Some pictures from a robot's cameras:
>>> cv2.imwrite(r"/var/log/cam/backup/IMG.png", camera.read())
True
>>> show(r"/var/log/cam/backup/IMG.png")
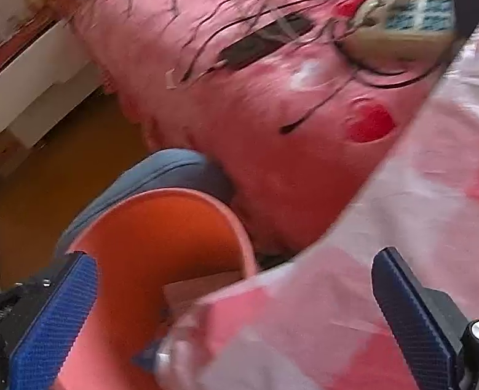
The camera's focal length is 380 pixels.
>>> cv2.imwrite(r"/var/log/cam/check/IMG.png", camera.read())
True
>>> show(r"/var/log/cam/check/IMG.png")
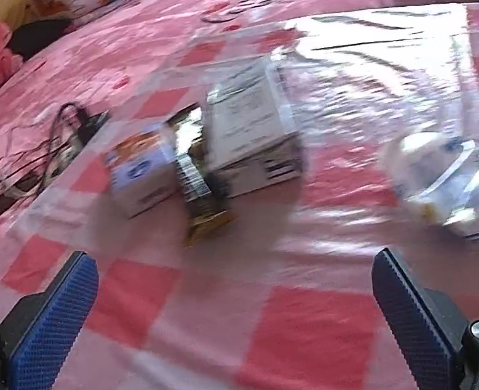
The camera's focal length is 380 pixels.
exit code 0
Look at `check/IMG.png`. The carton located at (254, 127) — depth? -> Roughly 23.7cm.
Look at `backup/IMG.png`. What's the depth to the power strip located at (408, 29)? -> 35.3cm, roughly.
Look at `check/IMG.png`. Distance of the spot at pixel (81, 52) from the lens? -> It's about 122.4cm away.
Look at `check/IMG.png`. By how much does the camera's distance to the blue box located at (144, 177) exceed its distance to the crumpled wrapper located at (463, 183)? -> 9.3cm, approximately.
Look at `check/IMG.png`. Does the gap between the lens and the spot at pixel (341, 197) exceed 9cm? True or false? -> true
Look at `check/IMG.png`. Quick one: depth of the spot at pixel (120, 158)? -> Estimated at 28.5cm.
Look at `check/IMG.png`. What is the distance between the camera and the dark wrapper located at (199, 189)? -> It's 23.6cm away.
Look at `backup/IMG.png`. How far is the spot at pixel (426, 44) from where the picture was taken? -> Estimated at 33.7cm.
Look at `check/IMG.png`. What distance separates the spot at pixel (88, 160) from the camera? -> Looks like 36.4cm.
